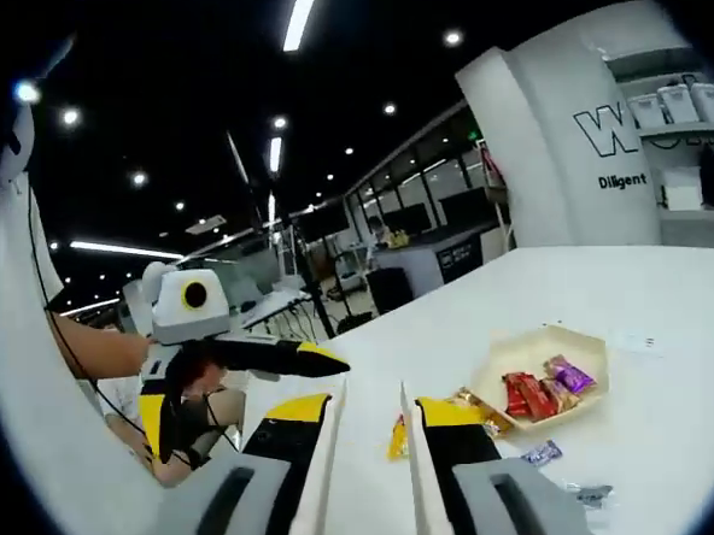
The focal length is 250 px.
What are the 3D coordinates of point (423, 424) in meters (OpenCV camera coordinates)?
(0.025, 0.059, 0.081)

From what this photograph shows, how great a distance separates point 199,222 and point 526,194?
17.896 feet

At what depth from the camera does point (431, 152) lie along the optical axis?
387.2cm

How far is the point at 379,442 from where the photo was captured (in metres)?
0.287

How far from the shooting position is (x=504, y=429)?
21.8 centimetres

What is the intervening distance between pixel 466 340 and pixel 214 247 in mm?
5384

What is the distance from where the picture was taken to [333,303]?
4477 millimetres

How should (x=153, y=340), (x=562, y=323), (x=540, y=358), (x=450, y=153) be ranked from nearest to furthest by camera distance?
1. (x=153, y=340)
2. (x=540, y=358)
3. (x=562, y=323)
4. (x=450, y=153)

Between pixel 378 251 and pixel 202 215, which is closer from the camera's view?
pixel 378 251

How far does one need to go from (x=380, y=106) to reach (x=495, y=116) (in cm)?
180.3

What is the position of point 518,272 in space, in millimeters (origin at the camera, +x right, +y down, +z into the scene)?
(532, 11, 726)

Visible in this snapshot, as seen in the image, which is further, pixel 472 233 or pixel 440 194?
pixel 440 194

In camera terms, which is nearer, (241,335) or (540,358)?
(241,335)

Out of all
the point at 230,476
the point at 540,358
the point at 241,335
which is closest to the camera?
the point at 230,476

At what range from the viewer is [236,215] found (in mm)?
4929

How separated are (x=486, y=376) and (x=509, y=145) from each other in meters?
2.574

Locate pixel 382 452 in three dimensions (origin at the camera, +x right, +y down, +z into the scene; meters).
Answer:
(0.031, 0.240, 0.267)

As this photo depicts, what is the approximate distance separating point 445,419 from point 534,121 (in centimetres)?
268.9

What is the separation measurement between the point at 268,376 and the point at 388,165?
5.239 m

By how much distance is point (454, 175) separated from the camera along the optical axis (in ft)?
11.962

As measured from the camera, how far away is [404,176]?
4658 millimetres

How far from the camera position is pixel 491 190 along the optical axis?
2.295m

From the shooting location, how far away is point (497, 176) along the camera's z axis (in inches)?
87.08
